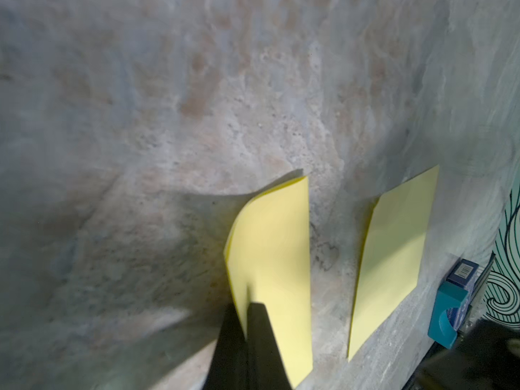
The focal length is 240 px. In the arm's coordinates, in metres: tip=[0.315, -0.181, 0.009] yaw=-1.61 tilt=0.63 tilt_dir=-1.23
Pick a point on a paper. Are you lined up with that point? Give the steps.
Paper: pixel (396, 234)
Where the gripper would land, going straight down: (238, 307)
Gap right in the picture ≈ 0.142 m
Gap up in the picture ≈ -0.009 m (measured parallel to the ground, though from here the point appears above the landing spot)
Picture right, in the arm's axes = (cos(yaw), sin(yaw)) = (cos(-1.61), sin(-1.61)) = (-0.039, -0.999)
Picture up, in the arm's axes = (-sin(yaw), cos(yaw)) = (0.999, -0.039)
Move = gap right · picture right + gap up · picture up = 0.142 · (-0.039, -0.999) + (-0.009) · (0.999, -0.039) = (-0.015, -0.142) m
Target = tip + move = (0.315, -0.181) + (-0.015, -0.142) = (0.300, -0.323) m
Length of the move = √((-0.015)² + (-0.142)²) = 0.143 m
Lined up (within 0.02 m)? 0.143 ≥ 0.02, so no
